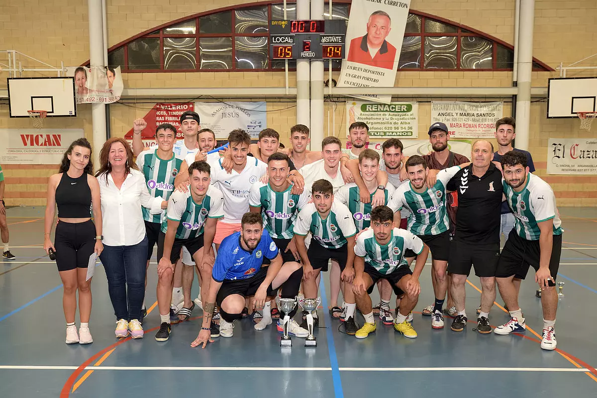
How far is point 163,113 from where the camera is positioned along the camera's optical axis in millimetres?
16797

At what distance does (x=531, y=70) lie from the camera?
16.2m

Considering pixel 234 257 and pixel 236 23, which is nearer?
pixel 234 257

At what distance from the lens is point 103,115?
16.2 meters

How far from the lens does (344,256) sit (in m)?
5.75

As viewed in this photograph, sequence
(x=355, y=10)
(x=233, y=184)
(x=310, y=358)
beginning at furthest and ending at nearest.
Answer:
(x=355, y=10), (x=233, y=184), (x=310, y=358)

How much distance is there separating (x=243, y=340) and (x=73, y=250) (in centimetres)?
201

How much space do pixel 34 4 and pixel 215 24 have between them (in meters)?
6.33

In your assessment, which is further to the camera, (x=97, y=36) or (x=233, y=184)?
(x=97, y=36)

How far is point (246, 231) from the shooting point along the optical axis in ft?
16.4

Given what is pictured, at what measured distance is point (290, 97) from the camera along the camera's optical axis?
16.6 metres

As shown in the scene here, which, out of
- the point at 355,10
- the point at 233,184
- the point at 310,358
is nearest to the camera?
the point at 310,358

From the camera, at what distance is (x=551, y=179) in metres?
16.9

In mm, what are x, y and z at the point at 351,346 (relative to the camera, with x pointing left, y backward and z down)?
(-567, -5098, 1560)

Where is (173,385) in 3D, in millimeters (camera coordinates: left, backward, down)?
(1093, -4195, 1631)

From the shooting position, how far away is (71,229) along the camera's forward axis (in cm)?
490

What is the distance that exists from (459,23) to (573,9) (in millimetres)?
3865

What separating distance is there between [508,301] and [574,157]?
13584mm

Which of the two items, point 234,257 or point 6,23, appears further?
point 6,23

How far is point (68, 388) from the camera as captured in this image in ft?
13.6

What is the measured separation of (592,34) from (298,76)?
10.2 meters

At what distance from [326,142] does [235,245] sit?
5.63 ft

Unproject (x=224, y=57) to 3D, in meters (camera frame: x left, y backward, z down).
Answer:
(2.59, -16.70, -4.92)
